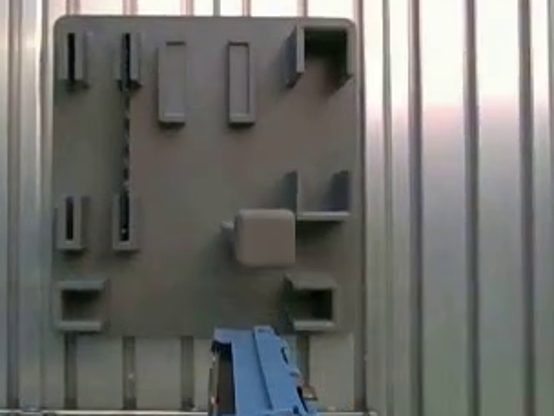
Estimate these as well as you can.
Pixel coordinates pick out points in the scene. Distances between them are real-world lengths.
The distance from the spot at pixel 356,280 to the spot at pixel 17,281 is 23 centimetres.
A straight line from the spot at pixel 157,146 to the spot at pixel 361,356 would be 20 centimetres long.
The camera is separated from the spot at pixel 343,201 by 47 centimetres.
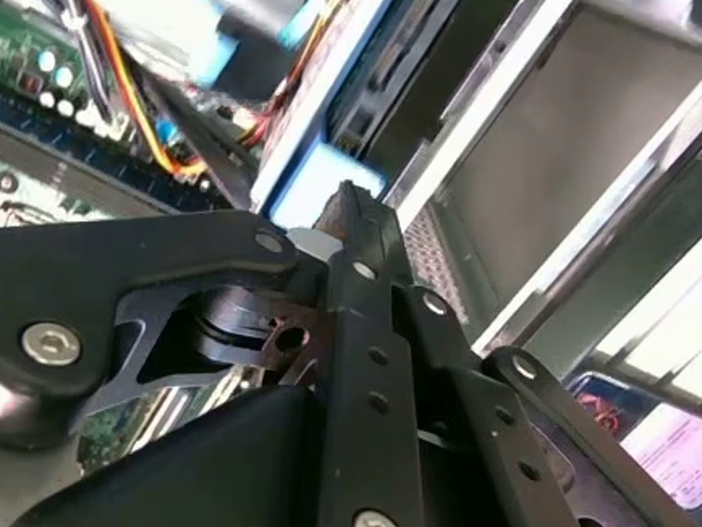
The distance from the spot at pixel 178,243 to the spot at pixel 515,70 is 11 centimetres.
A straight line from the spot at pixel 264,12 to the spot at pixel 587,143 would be 16 centimetres long.
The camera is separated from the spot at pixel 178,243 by 10 centimetres.
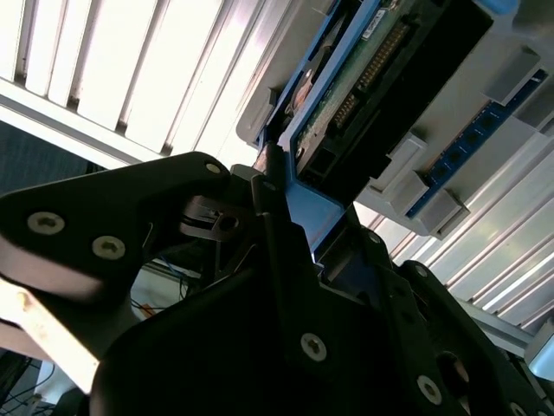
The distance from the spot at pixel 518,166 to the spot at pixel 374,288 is 27 centimetres.
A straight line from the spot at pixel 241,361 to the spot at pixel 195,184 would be 5 centimetres long.
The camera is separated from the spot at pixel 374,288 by 9 centimetres.
